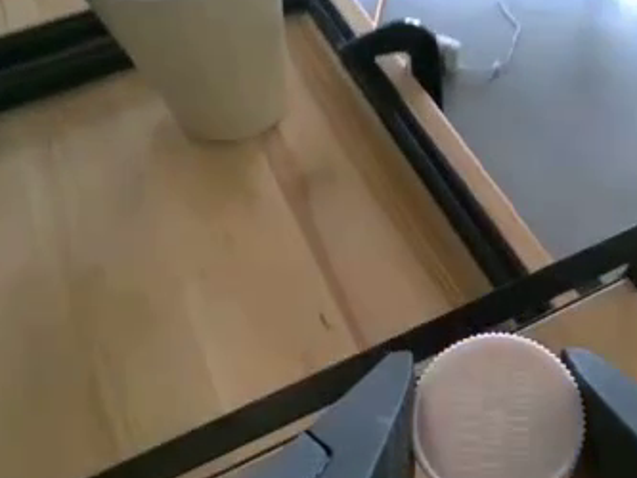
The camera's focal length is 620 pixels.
In this photo, of point <138, 264> and the pink bottle near <498, 421>, the more distant one is point <138, 264>.
Point <188, 150> is at a depth of 529 mm.
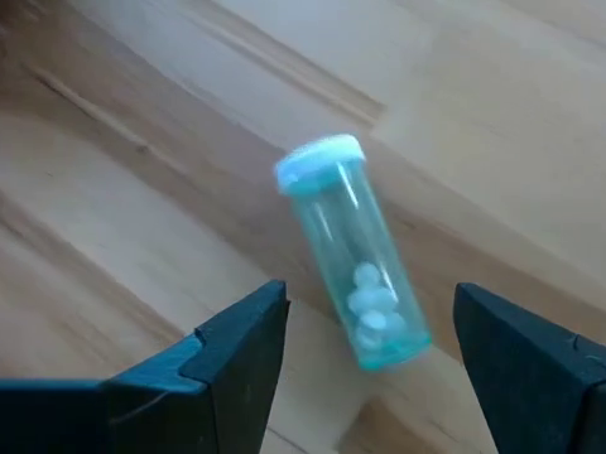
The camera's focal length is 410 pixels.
Point <19, 66> is at a depth of 157 mm.
